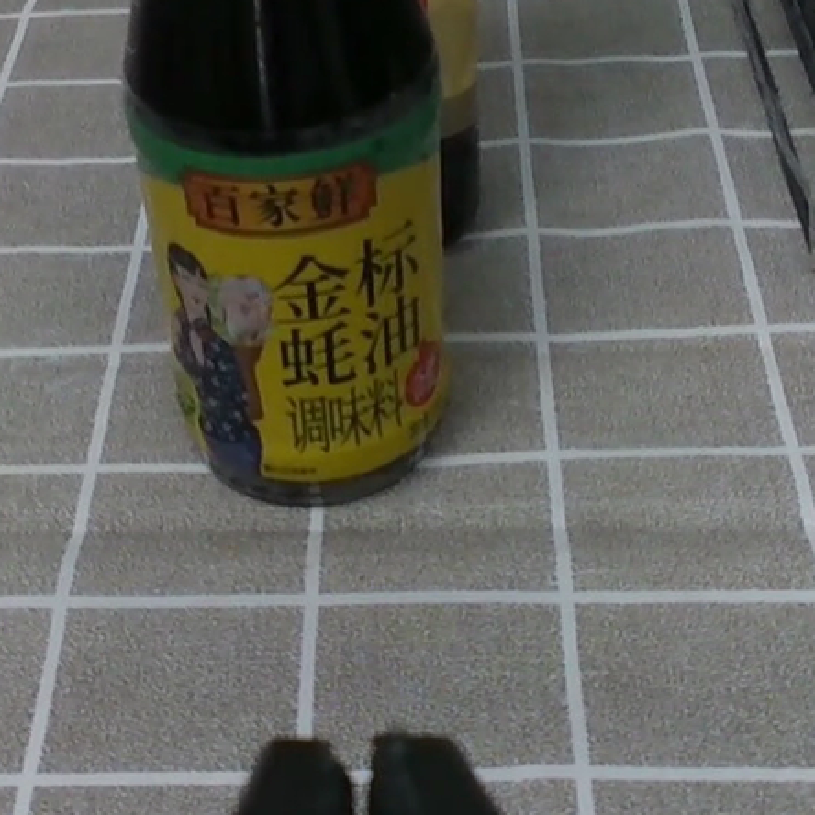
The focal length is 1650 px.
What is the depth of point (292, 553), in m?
0.31
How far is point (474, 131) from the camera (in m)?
0.38
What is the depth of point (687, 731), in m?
0.28
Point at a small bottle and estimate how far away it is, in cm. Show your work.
Pixel: (283, 76)
Edges: (134, 138), (439, 130)
Size in the image = √((439 − 134)² + (138 − 130)²) = 305 px
Physical size ≈ 5.2 cm
Depth = focal length × physical size / size in the image = 1650 × 5.2 / 305 = 28.1 cm
